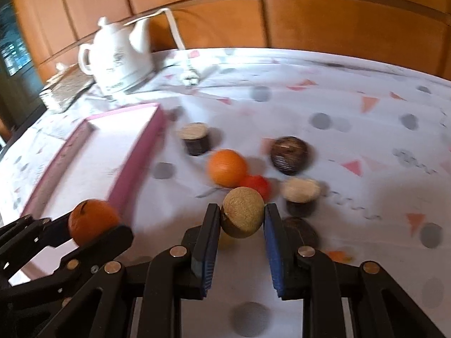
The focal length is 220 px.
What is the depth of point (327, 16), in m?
0.336
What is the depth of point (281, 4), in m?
0.355
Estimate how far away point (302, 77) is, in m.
0.353
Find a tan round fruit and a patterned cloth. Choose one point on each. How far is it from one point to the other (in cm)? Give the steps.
Tan round fruit: pixel (243, 203), depth ~ 11.5 cm
Patterned cloth: pixel (420, 165), depth ~ 20.4 cm
Difference in the image plane ~ 22.2 cm
Depth difference = 20.4 - 11.5 = 8.9 cm
Distance = sqrt(difference in the image plane**2 + depth difference**2) = sqrt(22.2**2 + 8.9**2) = 23.9 cm
